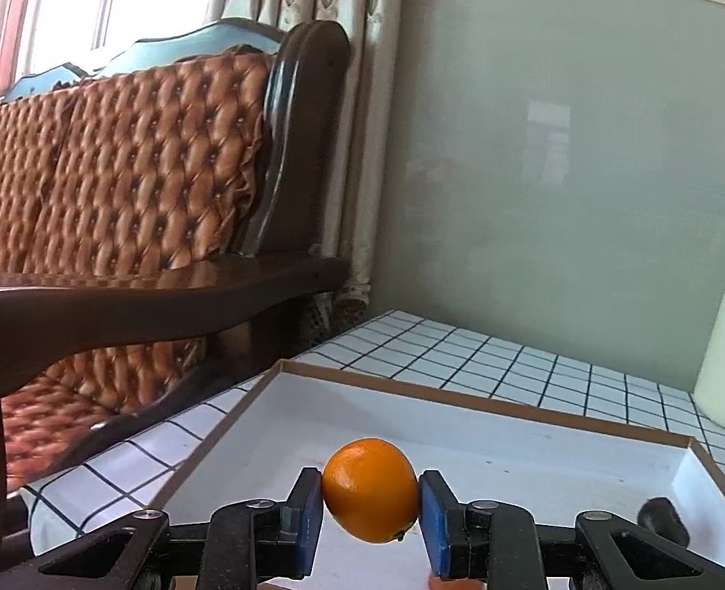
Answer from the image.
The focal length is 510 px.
is the spot at pixel (524, 84) behind the spot at pixel (45, 313) depth-wise
Format: JSON
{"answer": true}
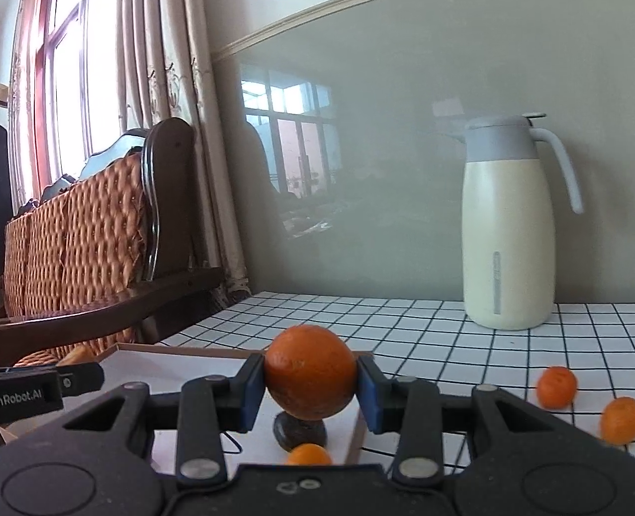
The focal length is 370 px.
is the spot at pixel (234, 171) behind the spot at pixel (57, 42) depth-wise
Format: JSON
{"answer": false}
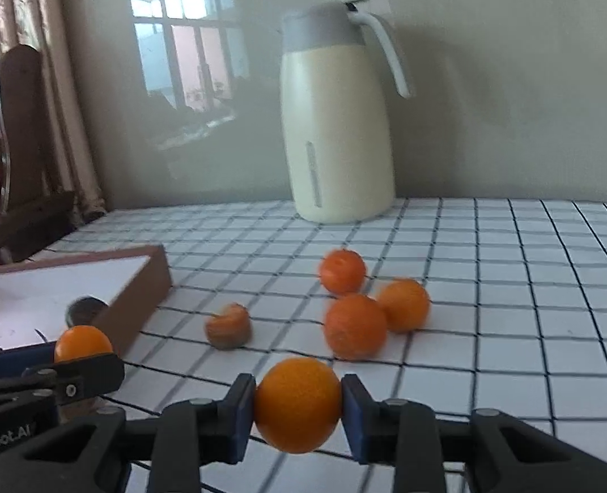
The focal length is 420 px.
is the spot at pixel (525, 207) behind the spot at pixel (491, 479) depth-wise
Format: JSON
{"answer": true}
